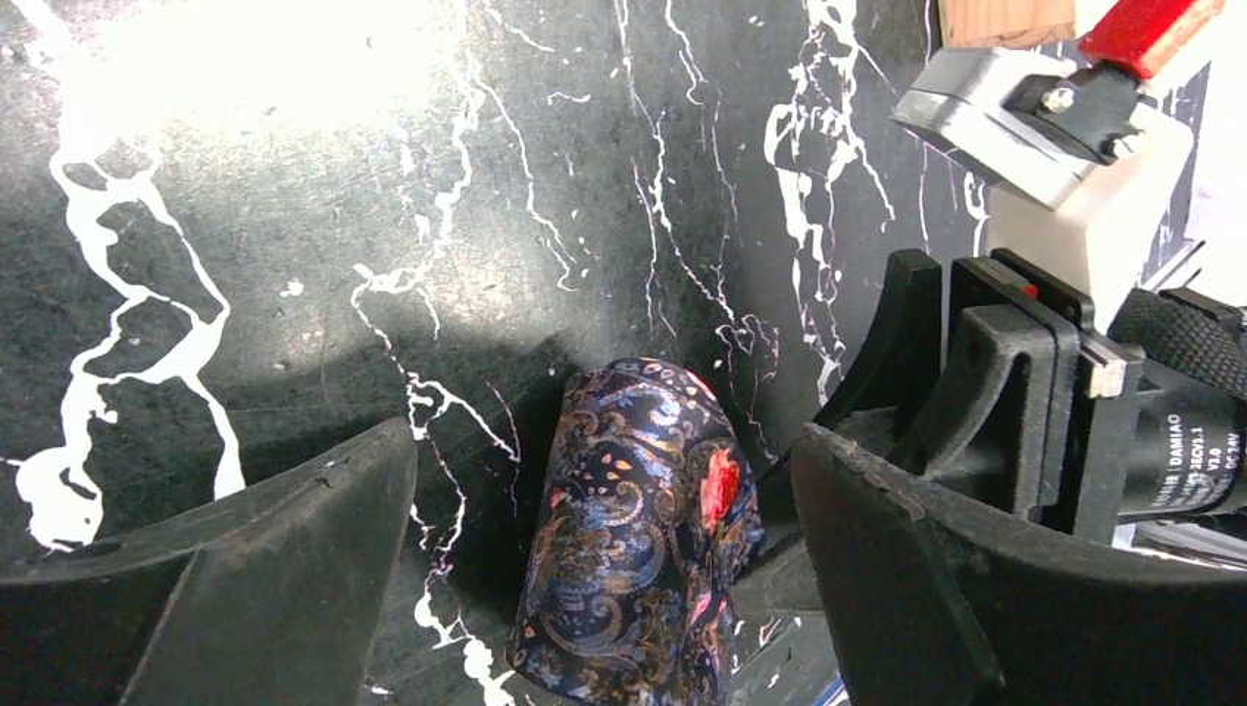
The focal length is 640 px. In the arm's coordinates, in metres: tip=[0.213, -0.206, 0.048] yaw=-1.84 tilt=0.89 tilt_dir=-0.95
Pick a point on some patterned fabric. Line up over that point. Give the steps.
Patterned fabric: pixel (647, 543)
Where the gripper would land: (601, 434)
Gap right in the picture ~ -0.001 m
Gap up in the picture ~ -0.020 m
Picture right, in the arm's axes = (cos(yaw), sin(yaw)) = (cos(-1.84), sin(-1.84)) = (-0.266, -0.964)
Picture up, in the arm's axes = (-sin(yaw), cos(yaw)) = (0.964, -0.266)
Move = gap right * picture right + gap up * picture up = -0.001 * (-0.266, -0.964) + (-0.020) * (0.964, -0.266) = (-0.019, 0.006) m
Target = tip + move = (0.213, -0.206) + (-0.019, 0.006) = (0.194, -0.200) m
Distance to move = sqrt((-0.019)**2 + 0.006**2) = 0.01992 m
Lined up before moving (within 0.02 m)? 0.01992 < 0.02, so yes
